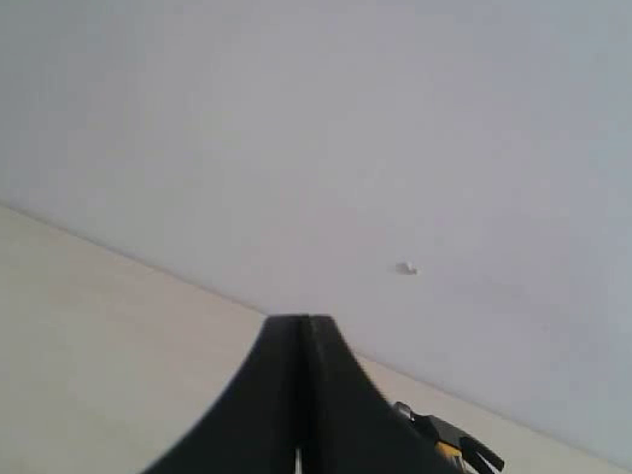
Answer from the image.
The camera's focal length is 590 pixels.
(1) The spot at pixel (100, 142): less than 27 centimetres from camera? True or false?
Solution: false
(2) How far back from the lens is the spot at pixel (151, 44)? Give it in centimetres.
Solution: 56.7 centimetres
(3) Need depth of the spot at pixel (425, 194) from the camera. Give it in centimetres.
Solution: 59.8 centimetres
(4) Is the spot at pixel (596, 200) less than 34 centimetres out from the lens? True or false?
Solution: false
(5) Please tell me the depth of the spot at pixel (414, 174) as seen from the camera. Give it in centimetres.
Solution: 59.1 centimetres
